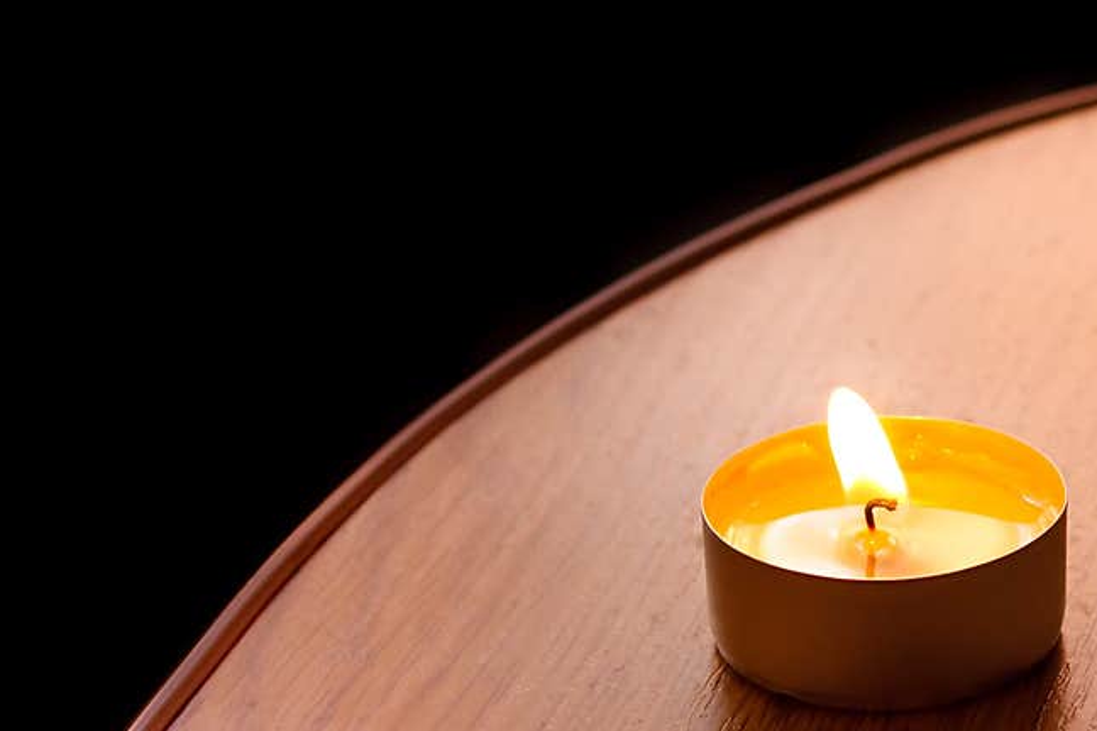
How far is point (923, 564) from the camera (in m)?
0.449
